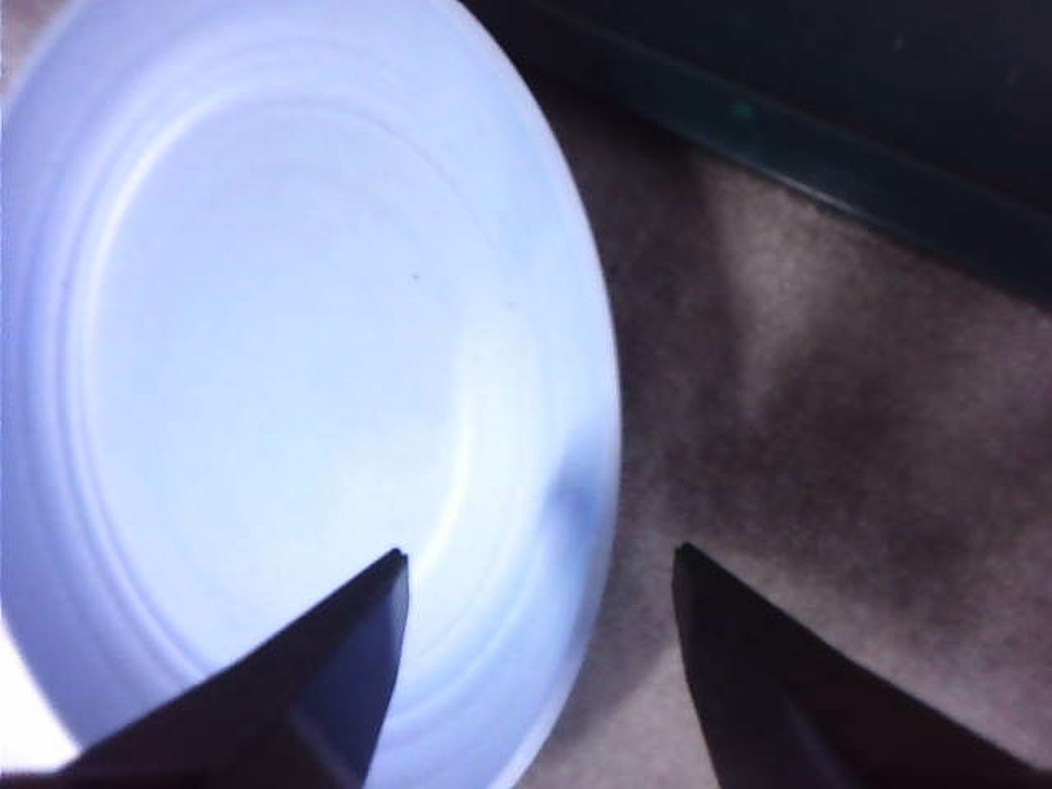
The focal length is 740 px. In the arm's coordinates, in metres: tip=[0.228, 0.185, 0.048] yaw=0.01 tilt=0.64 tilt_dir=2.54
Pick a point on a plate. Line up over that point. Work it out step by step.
Plate: at (308, 337)
Going straight down, the gripper lands at: (569, 559)
Gap right in the image: about -0.073 m
Gap up in the image: about 0.040 m
Image right, in the arm's axes = (cos(yaw), sin(yaw)) = (cos(0.01), sin(0.01)) = (1.000, 0.010)
Image up, in the arm's axes = (-sin(yaw), cos(yaw)) = (-0.010, 1.000)
Move = gap right * image right + gap up * image up = -0.073 * (1.000, 0.010) + 0.040 * (-0.010, 1.000) = (-0.073, 0.039) m
Goal = tip + move = (0.228, 0.185) + (-0.073, 0.039) = (0.155, 0.224) m
Length of the move = sqrt((-0.073)^2 + 0.039^2) = 0.083 m
Lined up before the move (within 0.02 m)? 0.083 >= 0.02, so no
